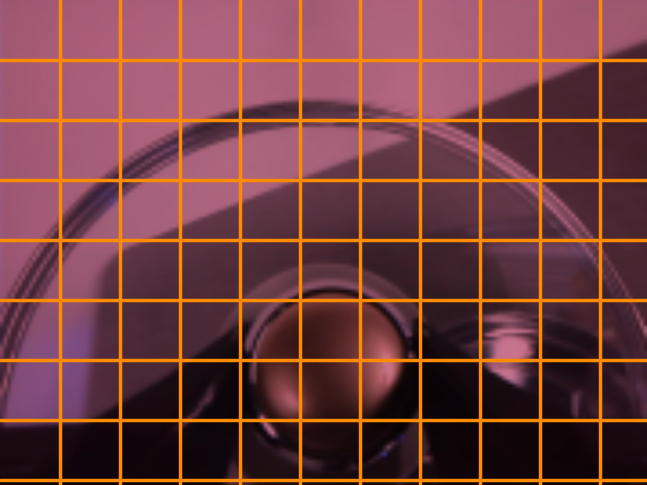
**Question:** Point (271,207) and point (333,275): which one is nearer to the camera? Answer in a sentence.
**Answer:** It's point (333,275).

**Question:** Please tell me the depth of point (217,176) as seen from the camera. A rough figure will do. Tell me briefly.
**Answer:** Somewhere near 67 centimeters.

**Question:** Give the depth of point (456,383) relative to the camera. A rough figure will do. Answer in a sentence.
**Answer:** Its depth is about 9 centimeters.

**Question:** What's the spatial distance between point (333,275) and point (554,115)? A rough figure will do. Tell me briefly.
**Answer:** About 71 centimeters apart.

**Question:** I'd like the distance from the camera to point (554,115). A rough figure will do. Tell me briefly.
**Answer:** 71 centimeters or so.

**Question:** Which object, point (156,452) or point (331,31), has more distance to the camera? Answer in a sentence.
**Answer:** That would be point (331,31).

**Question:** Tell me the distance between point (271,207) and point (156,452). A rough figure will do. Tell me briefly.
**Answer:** Just about 62 centimeters.

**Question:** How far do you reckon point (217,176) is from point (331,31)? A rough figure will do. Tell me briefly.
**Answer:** Just about 26 centimeters.

